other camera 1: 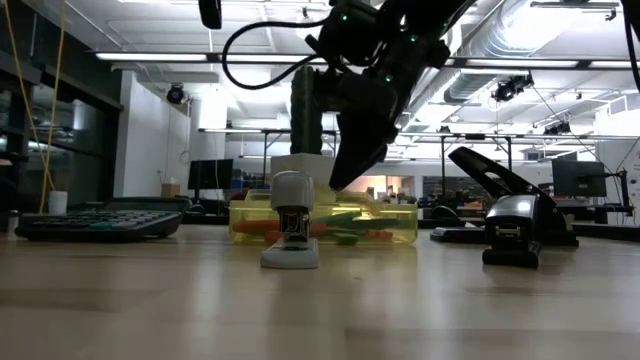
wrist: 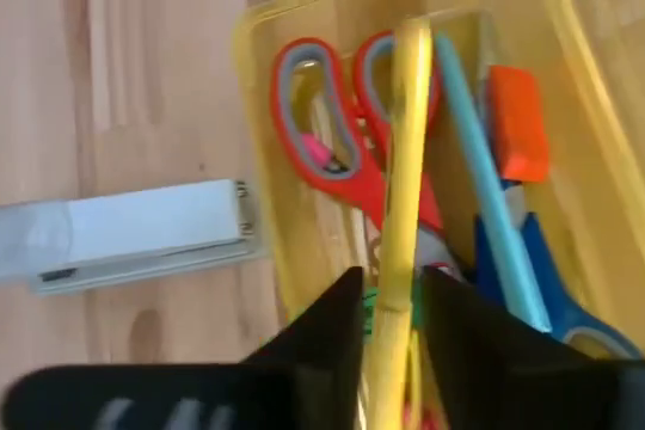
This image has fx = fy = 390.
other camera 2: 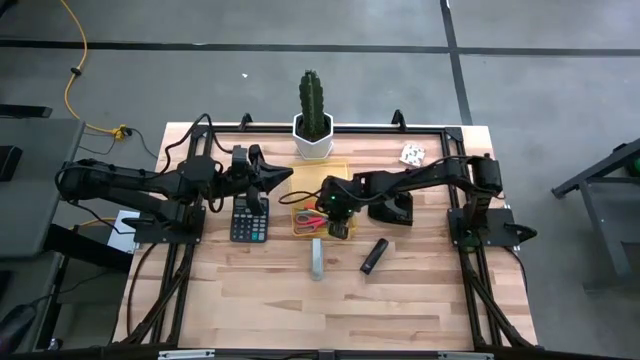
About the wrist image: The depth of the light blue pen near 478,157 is 13.9 centimeters.
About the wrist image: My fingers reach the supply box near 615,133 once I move 9.6 centimeters right, 3.1 centimeters up and 6.7 centimeters forward.
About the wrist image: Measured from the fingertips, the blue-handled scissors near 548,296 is 6.4 centimeters away.
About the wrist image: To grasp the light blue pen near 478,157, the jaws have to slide right.
